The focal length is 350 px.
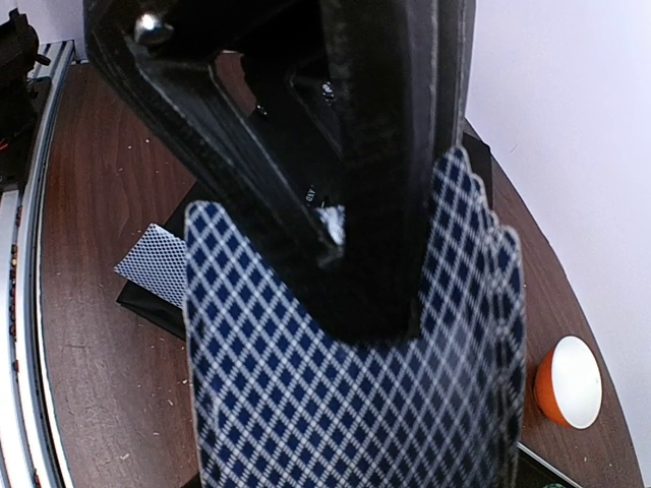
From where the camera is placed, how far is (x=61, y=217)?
268 mm

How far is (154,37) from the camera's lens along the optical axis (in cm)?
4.7

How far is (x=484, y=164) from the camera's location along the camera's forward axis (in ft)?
1.791

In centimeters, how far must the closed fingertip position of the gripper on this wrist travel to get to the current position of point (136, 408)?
21.3

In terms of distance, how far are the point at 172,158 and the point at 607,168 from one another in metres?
0.616

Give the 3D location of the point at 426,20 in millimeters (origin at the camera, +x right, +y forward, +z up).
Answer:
(13, 37, 29)

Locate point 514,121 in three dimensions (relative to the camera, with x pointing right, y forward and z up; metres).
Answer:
(0.341, 0.552, 0.222)

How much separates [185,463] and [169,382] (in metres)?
0.066

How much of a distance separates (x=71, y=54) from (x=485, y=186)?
70.9 centimetres

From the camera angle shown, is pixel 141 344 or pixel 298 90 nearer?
pixel 298 90

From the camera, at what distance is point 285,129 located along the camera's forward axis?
86mm

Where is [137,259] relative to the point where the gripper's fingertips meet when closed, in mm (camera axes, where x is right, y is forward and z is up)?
(-165, 171, 39)

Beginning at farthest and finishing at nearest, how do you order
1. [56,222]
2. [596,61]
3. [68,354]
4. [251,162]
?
[596,61] > [56,222] > [68,354] > [251,162]

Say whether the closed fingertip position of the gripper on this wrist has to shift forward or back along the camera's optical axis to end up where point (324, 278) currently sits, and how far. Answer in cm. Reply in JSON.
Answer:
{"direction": "back", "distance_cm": 3.5}

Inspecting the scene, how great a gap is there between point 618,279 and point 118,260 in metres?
0.671

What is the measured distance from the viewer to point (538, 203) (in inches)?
21.17

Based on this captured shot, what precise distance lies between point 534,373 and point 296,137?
1.430 ft

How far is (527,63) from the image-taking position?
19.63 inches

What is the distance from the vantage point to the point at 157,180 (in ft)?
1.076

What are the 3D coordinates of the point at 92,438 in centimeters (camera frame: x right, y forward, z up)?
(-18.4, 19.2, -15.3)

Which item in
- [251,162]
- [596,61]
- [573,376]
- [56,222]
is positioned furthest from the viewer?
[596,61]

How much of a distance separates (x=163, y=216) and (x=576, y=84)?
0.627m

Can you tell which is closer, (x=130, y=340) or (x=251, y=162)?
(x=251, y=162)

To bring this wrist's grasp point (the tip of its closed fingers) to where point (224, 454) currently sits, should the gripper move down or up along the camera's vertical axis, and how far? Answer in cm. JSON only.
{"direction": "up", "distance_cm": 2.0}

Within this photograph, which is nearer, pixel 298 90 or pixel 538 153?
pixel 298 90

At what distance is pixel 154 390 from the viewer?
0.232m

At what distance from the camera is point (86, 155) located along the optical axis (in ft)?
1.021
